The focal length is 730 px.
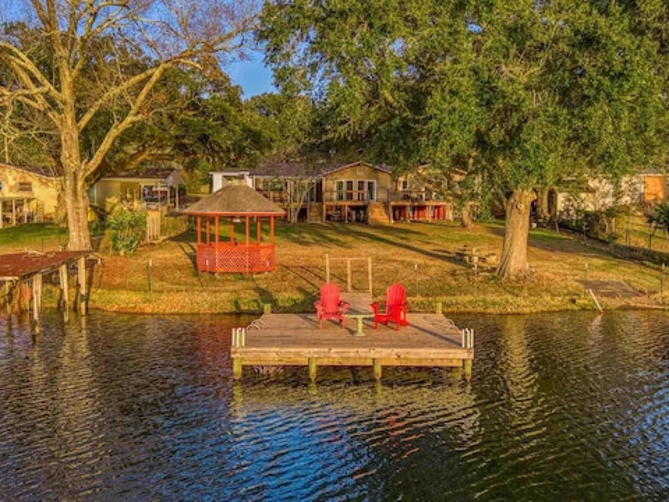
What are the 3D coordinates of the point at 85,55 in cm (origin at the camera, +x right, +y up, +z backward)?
(-1443, 1137, -4271)

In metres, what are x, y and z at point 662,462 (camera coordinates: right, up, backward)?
(7.73, -4.97, -16.85)

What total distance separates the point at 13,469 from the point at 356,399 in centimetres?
932

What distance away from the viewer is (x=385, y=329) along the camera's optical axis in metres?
25.7

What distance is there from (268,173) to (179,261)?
24.0 metres

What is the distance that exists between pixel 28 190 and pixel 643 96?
5679cm

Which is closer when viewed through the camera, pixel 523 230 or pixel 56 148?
pixel 523 230

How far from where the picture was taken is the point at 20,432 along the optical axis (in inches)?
742

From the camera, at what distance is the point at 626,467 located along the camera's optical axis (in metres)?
16.6

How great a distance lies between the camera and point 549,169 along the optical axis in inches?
1220

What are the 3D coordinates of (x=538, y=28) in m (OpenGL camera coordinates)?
(8.54, 9.30, -30.11)

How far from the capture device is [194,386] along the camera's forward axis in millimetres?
22853

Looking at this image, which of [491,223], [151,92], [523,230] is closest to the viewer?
[523,230]

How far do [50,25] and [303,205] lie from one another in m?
30.0

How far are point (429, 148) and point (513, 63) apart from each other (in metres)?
5.13

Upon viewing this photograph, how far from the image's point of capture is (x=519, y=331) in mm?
30730

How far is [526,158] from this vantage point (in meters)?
31.2

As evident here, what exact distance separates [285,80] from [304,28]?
246cm

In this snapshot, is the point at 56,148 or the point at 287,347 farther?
the point at 56,148

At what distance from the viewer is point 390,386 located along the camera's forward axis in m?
22.8

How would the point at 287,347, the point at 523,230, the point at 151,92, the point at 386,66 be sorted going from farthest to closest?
1. the point at 151,92
2. the point at 523,230
3. the point at 386,66
4. the point at 287,347

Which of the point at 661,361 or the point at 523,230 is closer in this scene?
the point at 661,361

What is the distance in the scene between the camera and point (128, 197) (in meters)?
69.5
